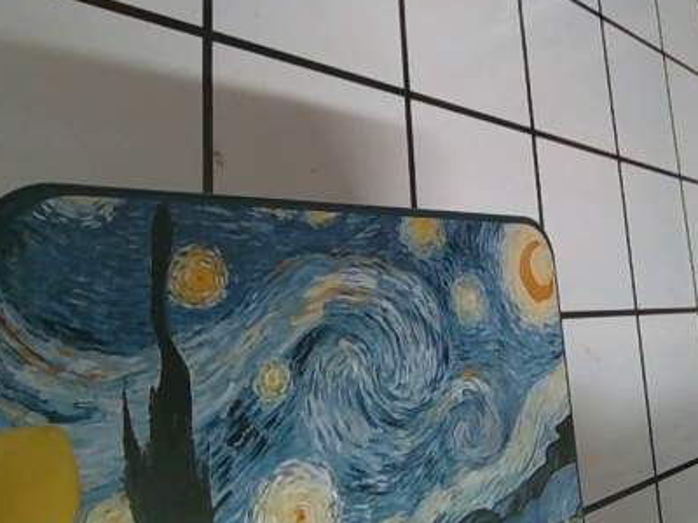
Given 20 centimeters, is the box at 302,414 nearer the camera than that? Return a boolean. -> true
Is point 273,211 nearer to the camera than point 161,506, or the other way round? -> point 161,506
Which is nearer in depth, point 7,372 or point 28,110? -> point 7,372
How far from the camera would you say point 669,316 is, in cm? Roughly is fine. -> 45 centimeters
